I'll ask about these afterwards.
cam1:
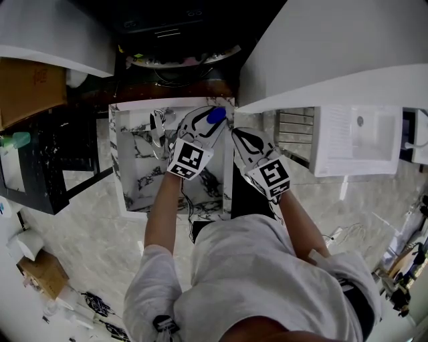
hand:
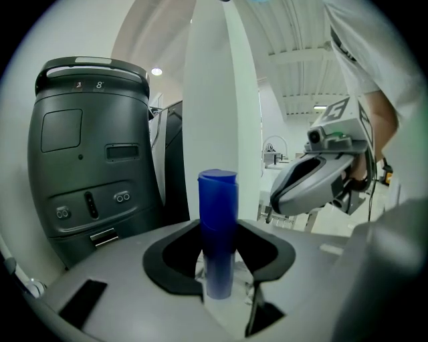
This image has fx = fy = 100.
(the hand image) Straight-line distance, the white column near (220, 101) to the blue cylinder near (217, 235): 28 cm.
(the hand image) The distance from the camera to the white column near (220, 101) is 23 cm.
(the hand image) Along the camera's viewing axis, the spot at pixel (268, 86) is 396 cm out.
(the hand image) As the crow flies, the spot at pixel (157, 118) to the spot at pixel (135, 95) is 43 cm.
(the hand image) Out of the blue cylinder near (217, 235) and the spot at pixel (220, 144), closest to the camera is the blue cylinder near (217, 235).
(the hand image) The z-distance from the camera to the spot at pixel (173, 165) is 61 cm.
